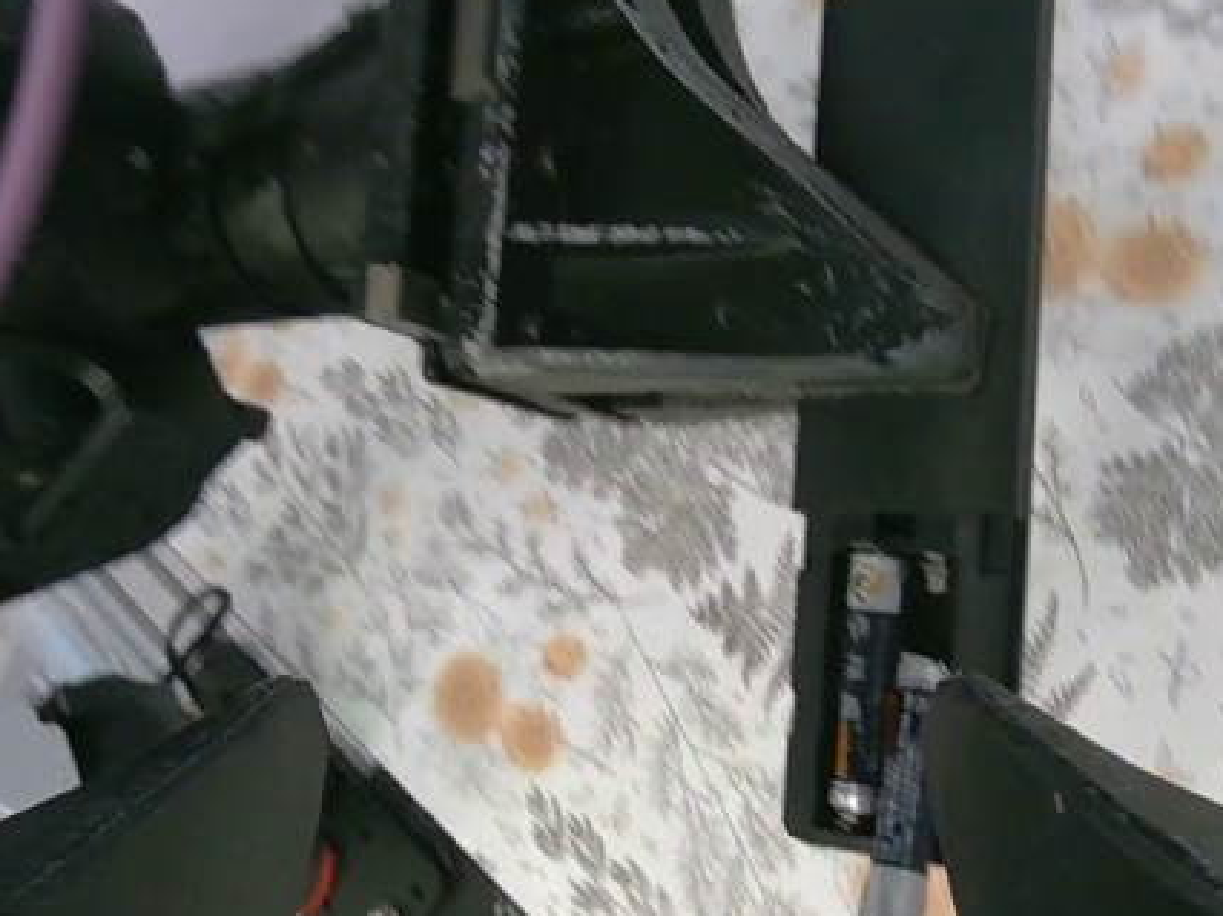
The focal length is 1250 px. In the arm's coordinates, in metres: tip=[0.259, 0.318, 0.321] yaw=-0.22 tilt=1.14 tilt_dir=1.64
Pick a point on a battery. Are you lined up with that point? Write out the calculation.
Battery: at (874, 572)
Where the gripper would land, going straight down: (829, 720)
Error right in the image ≈ 0.008 m
Error up in the image ≈ 0.023 m
Image right, in the arm's axes = (cos(yaw), sin(yaw)) = (cos(-0.22), sin(-0.22)) = (0.976, -0.218)
Image up, in the arm's axes = (-sin(yaw), cos(yaw)) = (0.218, 0.976)
Move = error right × image right + error up × image up = 0.008 × (0.976, -0.218) + 0.023 × (0.218, 0.976) = (0.013, 0.021) m
New position = tip + move = (0.259, 0.318) + (0.013, 0.021) = (0.272, 0.339) m
Distance to move = √(0.013² + 0.021²) = 0.025 m
Lined up (within 0.02 m)? 0.025 ≥ 0.02, so no
